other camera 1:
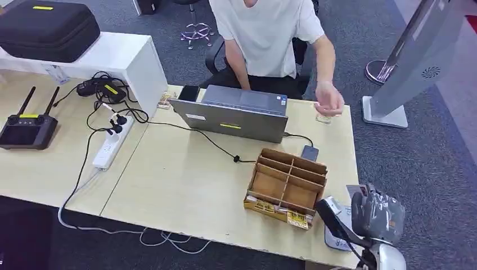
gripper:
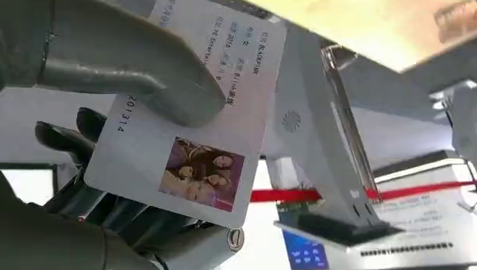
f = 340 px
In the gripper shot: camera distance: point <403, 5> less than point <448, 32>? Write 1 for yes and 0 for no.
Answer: 1
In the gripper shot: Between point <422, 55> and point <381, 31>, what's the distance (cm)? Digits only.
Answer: 11.0
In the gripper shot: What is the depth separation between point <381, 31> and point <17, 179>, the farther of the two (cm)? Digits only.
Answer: 215.1
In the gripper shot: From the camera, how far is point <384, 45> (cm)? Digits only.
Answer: 42.8
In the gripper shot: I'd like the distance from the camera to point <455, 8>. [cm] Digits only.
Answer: 38.6
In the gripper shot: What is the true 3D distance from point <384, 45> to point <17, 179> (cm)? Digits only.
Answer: 293.0
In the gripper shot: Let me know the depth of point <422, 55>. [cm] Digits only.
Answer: 47.1
